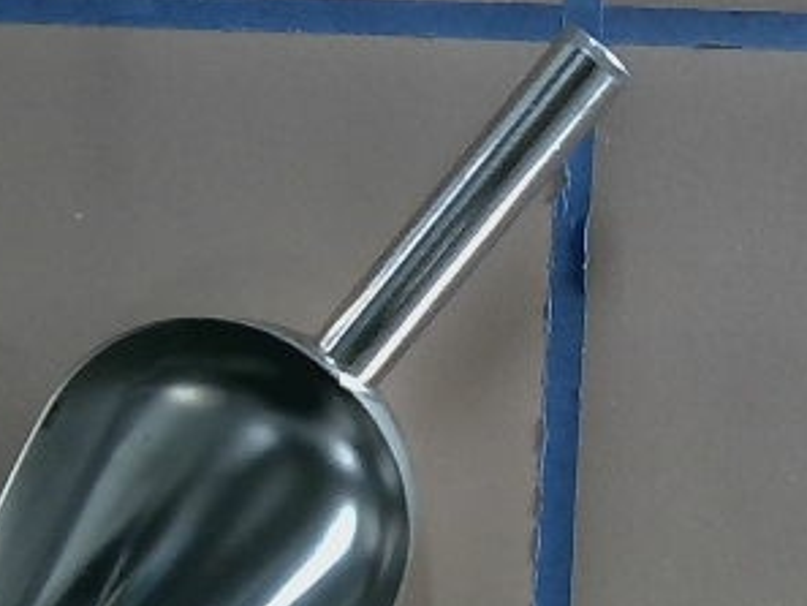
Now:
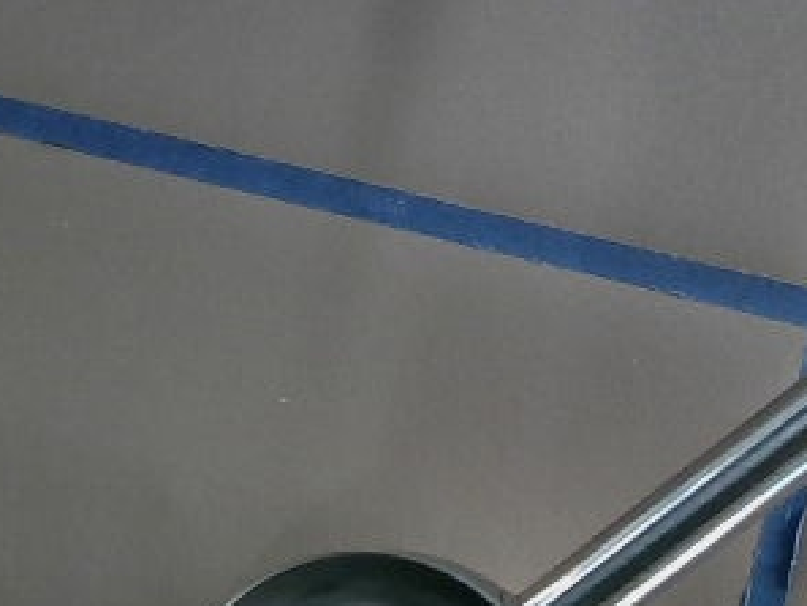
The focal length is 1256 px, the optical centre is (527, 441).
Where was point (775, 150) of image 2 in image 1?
out of view
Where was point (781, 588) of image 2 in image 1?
[579, 292]
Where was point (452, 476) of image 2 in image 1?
[254, 254]
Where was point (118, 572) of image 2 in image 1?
out of view
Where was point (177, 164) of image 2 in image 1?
out of view
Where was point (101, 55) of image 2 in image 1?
out of view
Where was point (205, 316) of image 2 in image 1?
out of view
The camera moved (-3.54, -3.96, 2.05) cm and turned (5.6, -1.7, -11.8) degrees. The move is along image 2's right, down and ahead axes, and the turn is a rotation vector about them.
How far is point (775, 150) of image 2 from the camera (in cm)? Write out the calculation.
Same point in image 1: out of view, so can't triangulate
Depth by eye ~ 32.7 cm
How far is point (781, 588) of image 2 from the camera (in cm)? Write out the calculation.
Same point in image 1: (579, 292)
Lens distortion: small
Corrected for the turn = (579, 292) rotated by (-5.6, 1.7, 11.8) degrees = (632, 432)
Shift in y = 432 - 588 = -156 px
Pixels from centre = 432 - 441 = -9 px
Depth = (focal length * move down - pixels from centre * move ahead) / shift = (1256 * (-3.96) - (-9) * 2.05) / (-156) = (-4973.76 - (-18.45)) / (-156) = -4955.31 / (-156) = 31.8 cm
